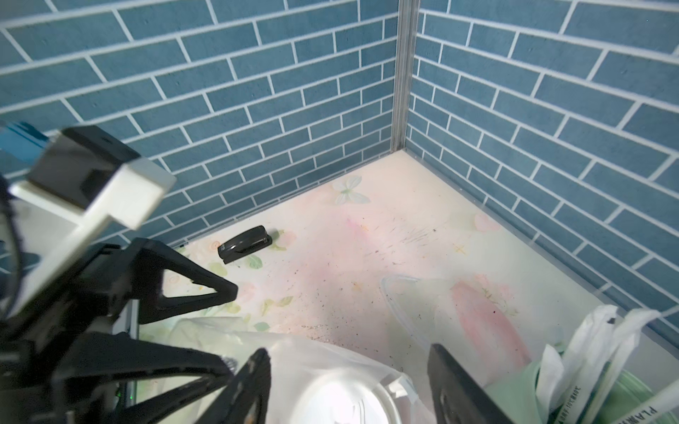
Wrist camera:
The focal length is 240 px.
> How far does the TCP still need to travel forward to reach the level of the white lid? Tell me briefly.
4.2 centimetres.
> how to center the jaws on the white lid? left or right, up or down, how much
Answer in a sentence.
Adjust 0.2 centimetres to the left and 10.6 centimetres down.
